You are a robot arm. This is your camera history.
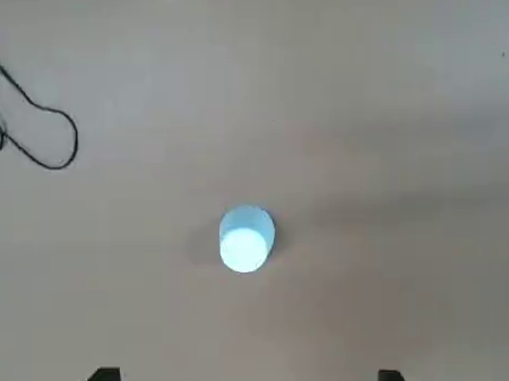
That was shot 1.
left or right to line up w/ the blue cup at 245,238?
Left, that's it.
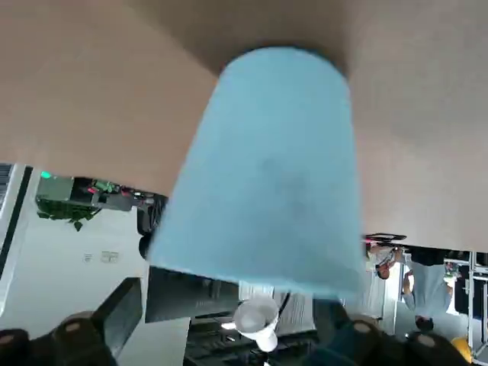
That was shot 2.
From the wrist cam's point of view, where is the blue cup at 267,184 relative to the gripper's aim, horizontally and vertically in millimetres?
I'd say 15 mm to the right and 60 mm up.
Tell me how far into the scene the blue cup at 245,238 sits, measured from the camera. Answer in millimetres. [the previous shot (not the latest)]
About 522 mm.
